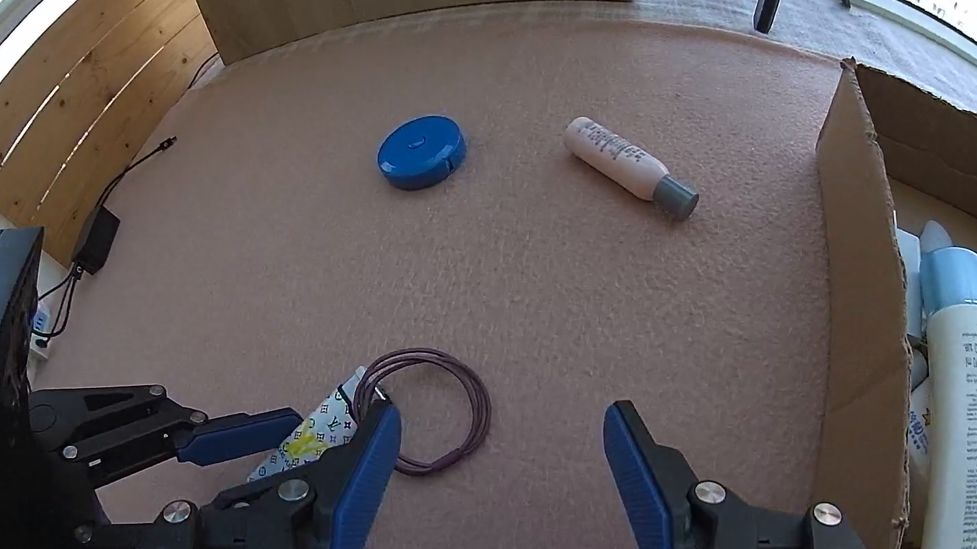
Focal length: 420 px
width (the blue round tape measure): 2 inches.
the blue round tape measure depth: 9 inches.
